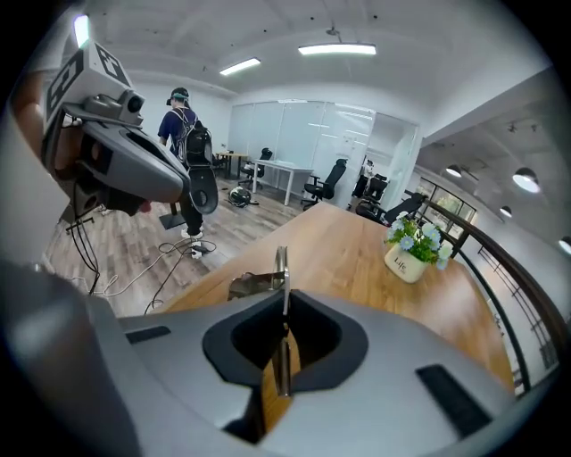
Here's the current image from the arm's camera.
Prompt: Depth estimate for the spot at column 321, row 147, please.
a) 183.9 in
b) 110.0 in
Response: b

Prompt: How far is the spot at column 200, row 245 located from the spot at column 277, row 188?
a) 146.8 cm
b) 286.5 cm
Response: b

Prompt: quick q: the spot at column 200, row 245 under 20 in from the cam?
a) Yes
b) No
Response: b

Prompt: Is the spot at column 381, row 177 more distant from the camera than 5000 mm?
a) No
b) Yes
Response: a

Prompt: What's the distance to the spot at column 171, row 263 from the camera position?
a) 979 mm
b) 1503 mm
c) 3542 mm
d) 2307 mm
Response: a

